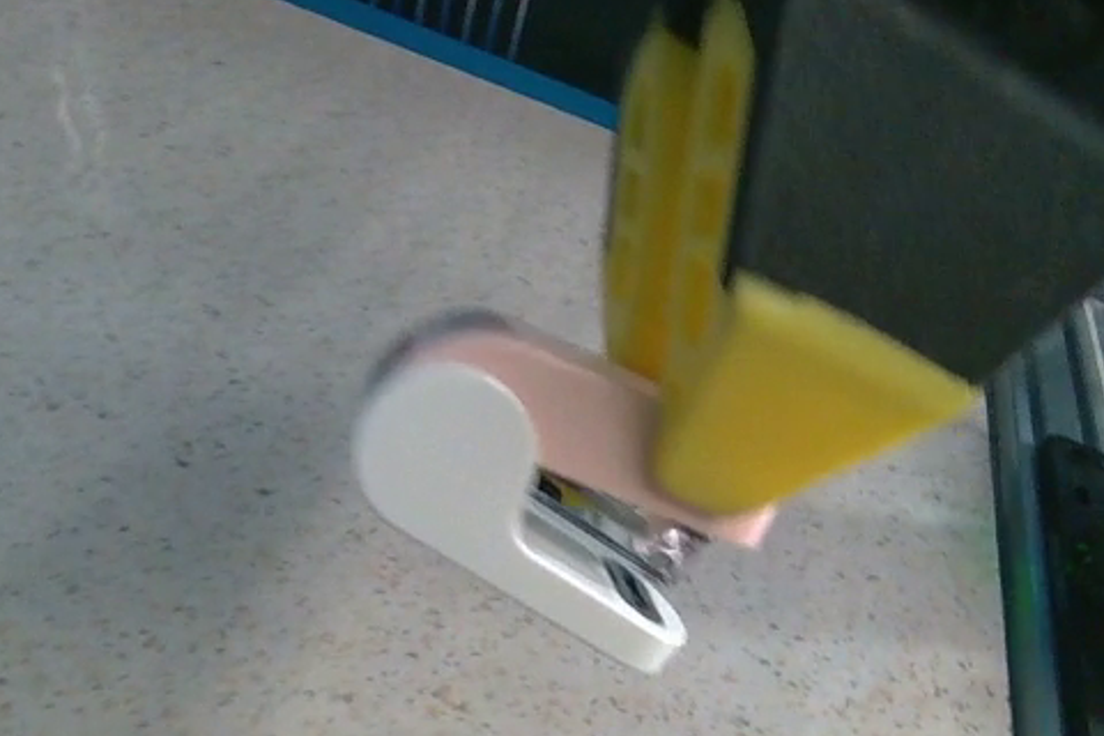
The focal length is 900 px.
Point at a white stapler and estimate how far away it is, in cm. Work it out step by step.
Pixel: (502, 438)
Edges: (491, 581), (620, 369)
Apparent size = sqrt((620 - 491)^2 + (581 - 369)^2) = 248 px
Physical size ≈ 3.6 cm
Distance = focal length * physical size / apparent size = 900 * 3.6 / 248 = 13.1 cm
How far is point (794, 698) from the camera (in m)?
0.319
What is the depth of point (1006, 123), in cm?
9.7
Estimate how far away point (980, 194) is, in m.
0.100
